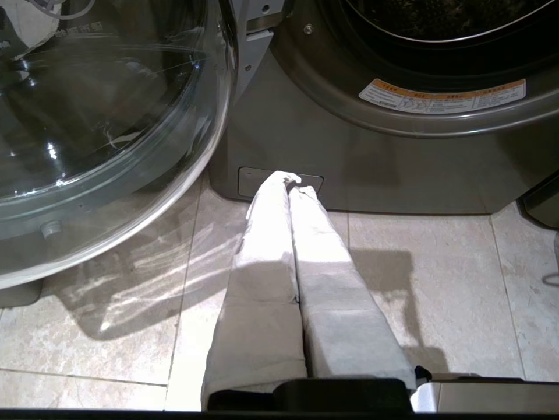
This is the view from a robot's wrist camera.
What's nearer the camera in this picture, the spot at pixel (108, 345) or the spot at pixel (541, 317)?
The spot at pixel (108, 345).

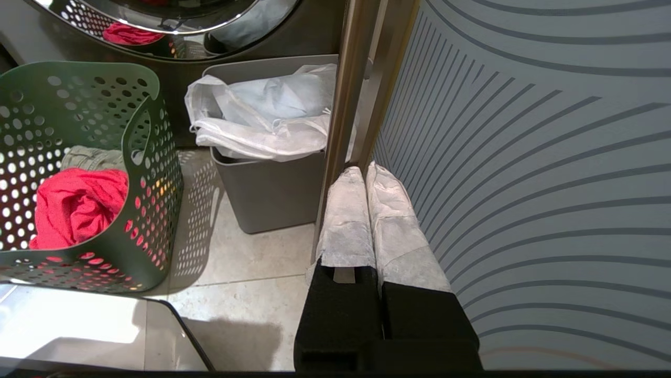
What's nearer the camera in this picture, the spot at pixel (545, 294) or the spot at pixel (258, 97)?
The spot at pixel (545, 294).

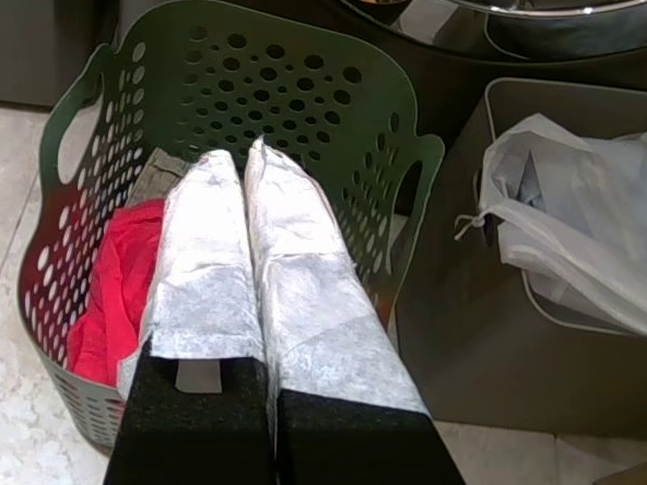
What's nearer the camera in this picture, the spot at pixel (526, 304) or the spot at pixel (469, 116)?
The spot at pixel (526, 304).

